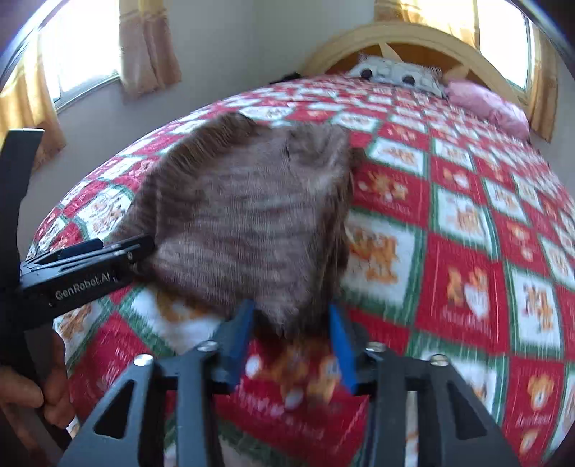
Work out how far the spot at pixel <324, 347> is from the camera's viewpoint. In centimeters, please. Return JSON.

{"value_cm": 11.0}

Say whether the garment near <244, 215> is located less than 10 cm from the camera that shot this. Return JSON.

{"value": false}

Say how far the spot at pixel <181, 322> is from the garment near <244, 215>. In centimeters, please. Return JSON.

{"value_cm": 8.5}

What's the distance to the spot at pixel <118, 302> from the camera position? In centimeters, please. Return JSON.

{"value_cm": 13.2}

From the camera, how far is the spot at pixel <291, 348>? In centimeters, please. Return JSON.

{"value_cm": 11.1}

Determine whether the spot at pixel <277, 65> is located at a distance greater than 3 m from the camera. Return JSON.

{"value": false}

